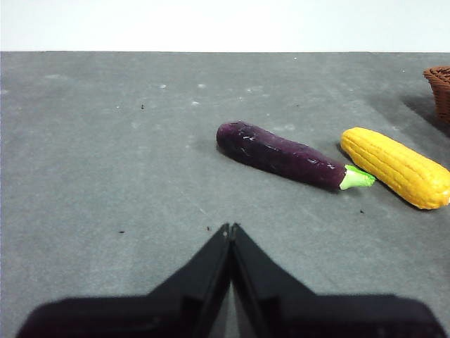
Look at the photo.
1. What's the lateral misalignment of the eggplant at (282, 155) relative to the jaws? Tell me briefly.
Looks like 53 millimeters right.
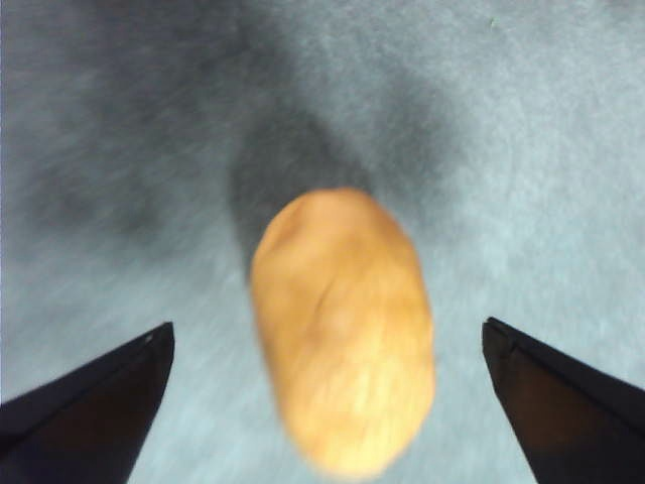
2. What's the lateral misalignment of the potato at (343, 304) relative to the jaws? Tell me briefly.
Looks like 4 millimeters right.
